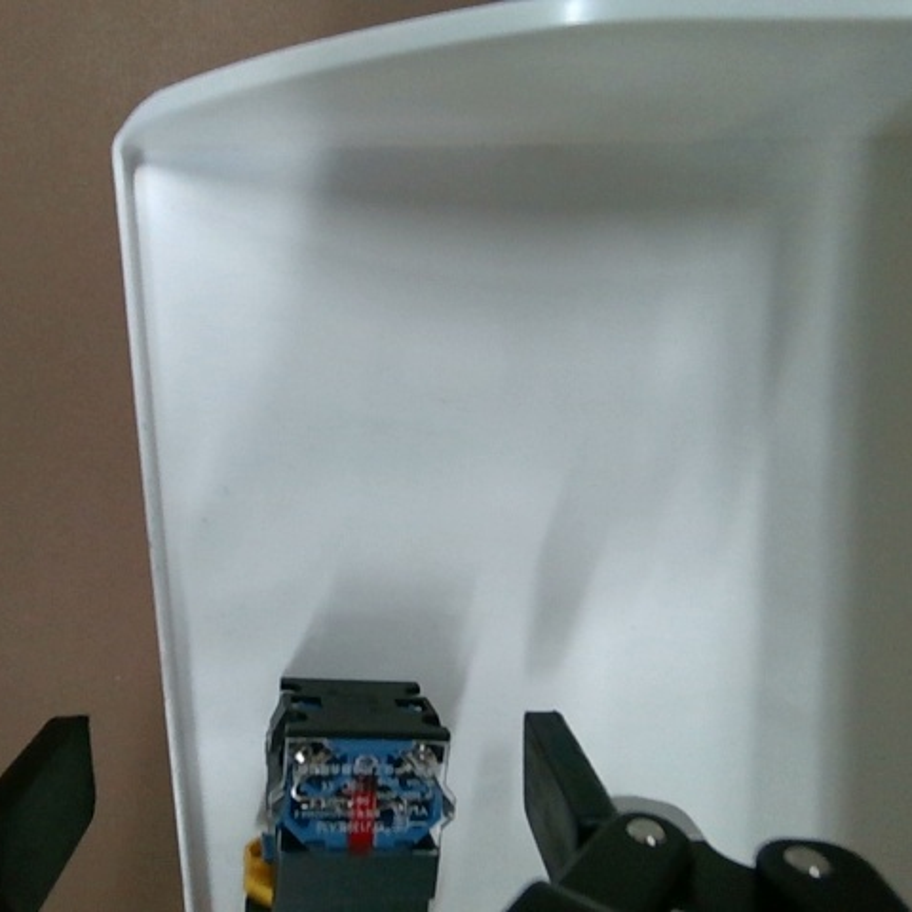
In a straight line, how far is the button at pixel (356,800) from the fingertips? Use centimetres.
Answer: 2.5
